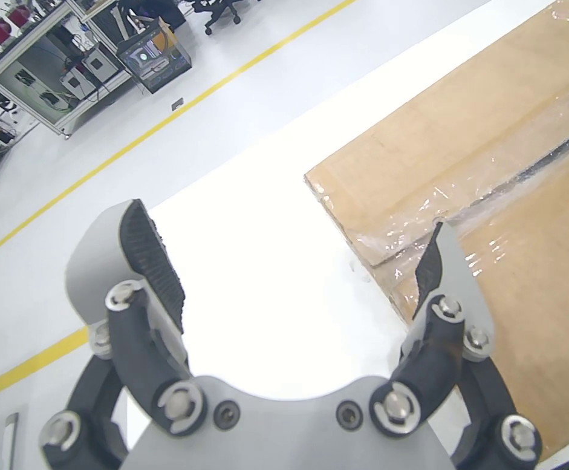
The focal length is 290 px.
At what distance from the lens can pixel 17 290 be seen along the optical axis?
1944 mm

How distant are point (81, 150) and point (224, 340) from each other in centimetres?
303.2

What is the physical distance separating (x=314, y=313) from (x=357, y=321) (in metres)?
0.06

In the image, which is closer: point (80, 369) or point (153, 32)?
point (80, 369)

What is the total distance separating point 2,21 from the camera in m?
2.44

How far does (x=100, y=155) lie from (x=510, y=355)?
2.90m

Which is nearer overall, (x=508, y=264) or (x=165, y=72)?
(x=508, y=264)

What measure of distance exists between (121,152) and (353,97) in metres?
2.27

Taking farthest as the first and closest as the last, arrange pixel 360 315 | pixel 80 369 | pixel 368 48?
pixel 368 48 > pixel 80 369 > pixel 360 315

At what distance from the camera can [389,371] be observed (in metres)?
0.32

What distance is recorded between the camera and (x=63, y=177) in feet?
8.22

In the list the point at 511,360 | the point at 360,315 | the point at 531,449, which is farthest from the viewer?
the point at 360,315

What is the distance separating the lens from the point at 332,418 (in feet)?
0.21

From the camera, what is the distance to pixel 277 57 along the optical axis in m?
1.96

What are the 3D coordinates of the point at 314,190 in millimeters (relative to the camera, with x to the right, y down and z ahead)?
(27, -40, 258)

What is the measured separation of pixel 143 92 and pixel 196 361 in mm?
3007

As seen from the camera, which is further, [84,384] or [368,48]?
[368,48]

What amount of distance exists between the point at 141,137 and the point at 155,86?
25.54 inches

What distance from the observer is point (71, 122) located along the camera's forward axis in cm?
314.2

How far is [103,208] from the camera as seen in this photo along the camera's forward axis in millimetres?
1959

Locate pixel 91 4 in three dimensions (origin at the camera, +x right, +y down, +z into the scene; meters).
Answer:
(-1.751, -2.060, 2.341)

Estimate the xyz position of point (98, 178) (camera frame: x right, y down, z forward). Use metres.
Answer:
(-1.443, -0.432, 2.202)

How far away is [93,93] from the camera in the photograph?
9.011ft
